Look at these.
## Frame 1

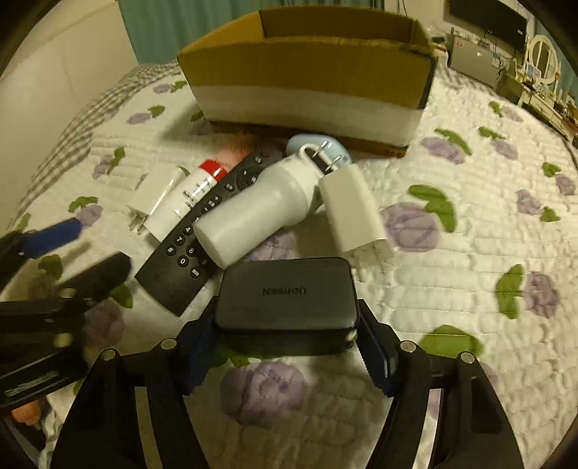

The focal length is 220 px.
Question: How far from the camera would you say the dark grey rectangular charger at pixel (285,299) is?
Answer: 0.097 m.

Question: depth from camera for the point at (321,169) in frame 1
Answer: 0.139 m.

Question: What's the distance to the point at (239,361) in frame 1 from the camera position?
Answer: 0.113 m.

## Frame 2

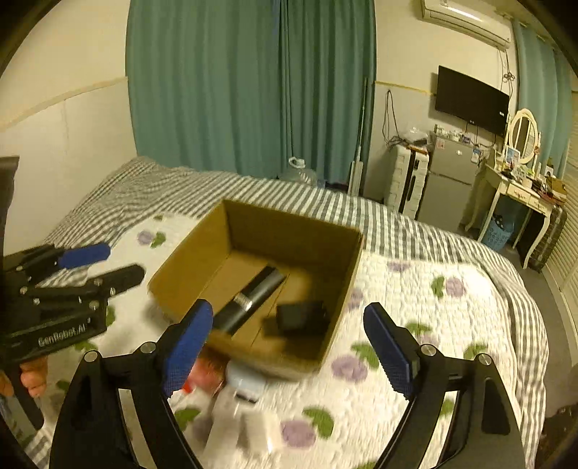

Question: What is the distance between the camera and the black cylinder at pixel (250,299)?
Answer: 0.316 m.

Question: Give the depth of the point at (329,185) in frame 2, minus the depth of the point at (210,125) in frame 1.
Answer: 2.072 m.

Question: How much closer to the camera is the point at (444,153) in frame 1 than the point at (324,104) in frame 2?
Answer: 1.664 m.

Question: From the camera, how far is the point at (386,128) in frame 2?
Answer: 1.689 m.

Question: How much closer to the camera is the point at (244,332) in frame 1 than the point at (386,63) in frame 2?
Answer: 1.246 m.

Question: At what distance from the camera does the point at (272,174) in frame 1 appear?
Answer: 0.136 m.

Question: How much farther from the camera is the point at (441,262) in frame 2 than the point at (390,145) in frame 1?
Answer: 0.212 m.

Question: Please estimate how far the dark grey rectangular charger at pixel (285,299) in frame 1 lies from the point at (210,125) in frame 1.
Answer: 0.240 m.

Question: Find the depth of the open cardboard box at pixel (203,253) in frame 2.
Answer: 0.323 m.

